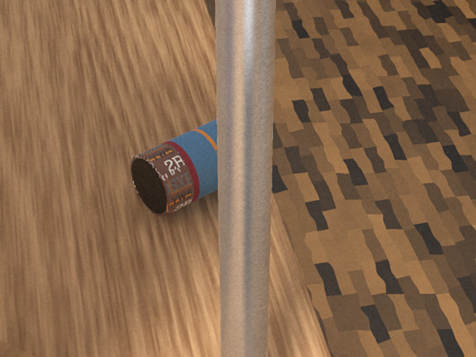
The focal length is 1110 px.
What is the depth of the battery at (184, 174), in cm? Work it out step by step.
True size ≈ 2.5 cm
Endpoints: (169, 140), (196, 199)
Apparent size = √((196 − 169)² + (199 − 140)²) = 65 px
Distance from the camera = focal length × true size / apparent size = 1110 × 2.5 / 65 = 42.7 cm
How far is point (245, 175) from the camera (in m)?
0.256
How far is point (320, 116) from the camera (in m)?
1.569
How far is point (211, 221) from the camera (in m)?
0.433
